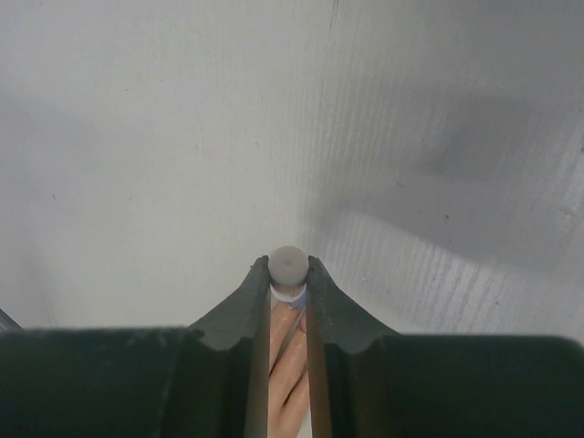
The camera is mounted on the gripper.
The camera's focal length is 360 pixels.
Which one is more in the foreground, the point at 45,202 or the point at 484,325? the point at 484,325
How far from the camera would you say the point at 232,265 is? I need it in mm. 237 mm
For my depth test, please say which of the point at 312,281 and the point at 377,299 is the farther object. the point at 377,299
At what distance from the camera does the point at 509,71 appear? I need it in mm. 125 mm
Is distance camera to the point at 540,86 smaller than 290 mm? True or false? true
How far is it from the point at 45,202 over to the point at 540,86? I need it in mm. 431 mm
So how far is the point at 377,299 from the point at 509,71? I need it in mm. 115 mm
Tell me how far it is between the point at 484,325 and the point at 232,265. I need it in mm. 150 mm
